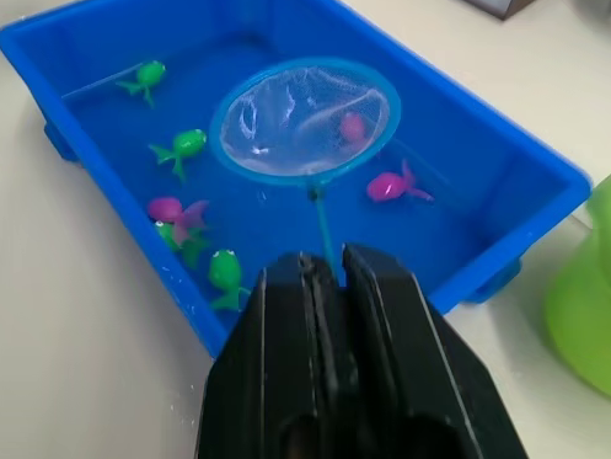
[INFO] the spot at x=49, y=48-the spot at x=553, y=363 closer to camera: spot at x=553, y=363
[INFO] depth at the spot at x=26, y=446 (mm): 219
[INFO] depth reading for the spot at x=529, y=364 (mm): 253
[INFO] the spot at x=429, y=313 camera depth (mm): 69
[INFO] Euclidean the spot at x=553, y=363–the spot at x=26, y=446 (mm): 266
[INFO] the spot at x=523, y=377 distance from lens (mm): 250
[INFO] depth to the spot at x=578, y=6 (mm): 461
